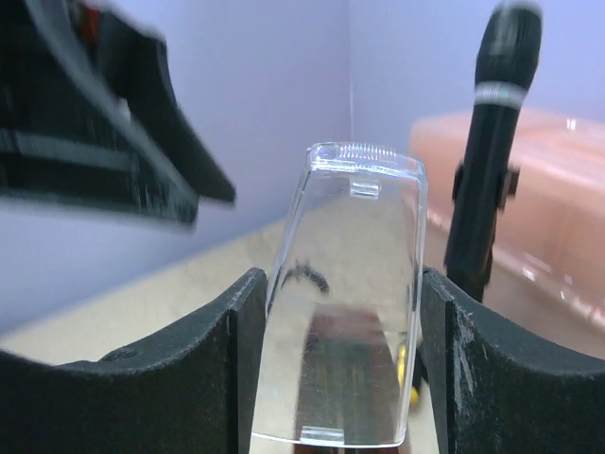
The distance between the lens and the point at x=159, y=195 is 0.19 metres.
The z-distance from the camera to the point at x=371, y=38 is 0.78 metres.
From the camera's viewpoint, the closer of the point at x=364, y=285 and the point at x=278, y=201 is the point at x=364, y=285.
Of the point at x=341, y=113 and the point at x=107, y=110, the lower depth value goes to the point at x=107, y=110.
